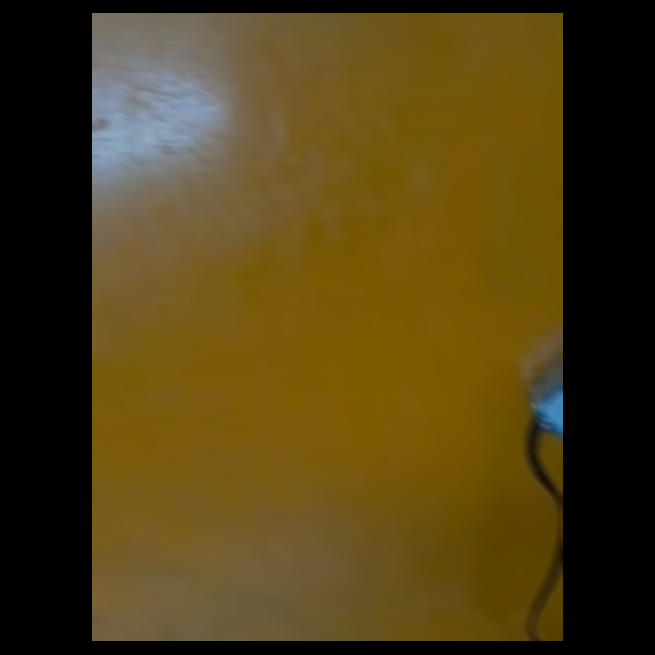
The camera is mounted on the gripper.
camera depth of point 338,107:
6 inches.
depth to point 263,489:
6 inches.
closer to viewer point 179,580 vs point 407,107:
Point 407,107.
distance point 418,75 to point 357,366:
2 inches.
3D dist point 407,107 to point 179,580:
4 inches.
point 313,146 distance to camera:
6 inches.
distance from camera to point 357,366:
6 inches.
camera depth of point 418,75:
6 inches.
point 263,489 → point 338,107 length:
3 inches.
